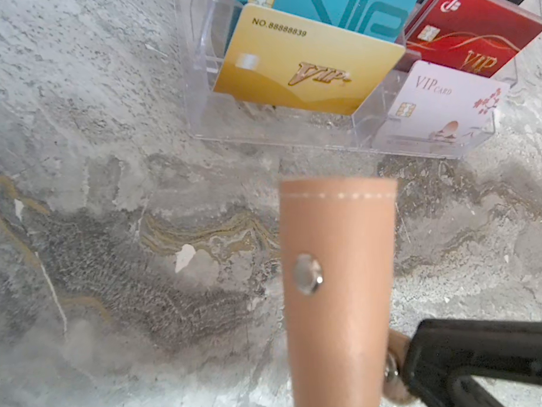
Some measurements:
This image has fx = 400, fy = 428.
Work out how far the card holder seen at x=317, y=61 is from the camera's viewpoint. [centimeters] 19.8cm
Of the point at x=410, y=131 and the point at x=78, y=231, is the latter farther from the camera? (Y/N) N
What's the depth to the point at x=104, y=256? [centimeters] 17.5cm
What is the distance between the camera and the point at x=158, y=154? [centimeters] 19.5cm
The point at x=101, y=19: less than 47cm from camera? (Y/N) Y
Let me know the depth of the point at x=22, y=242. [centimeters] 16.6cm
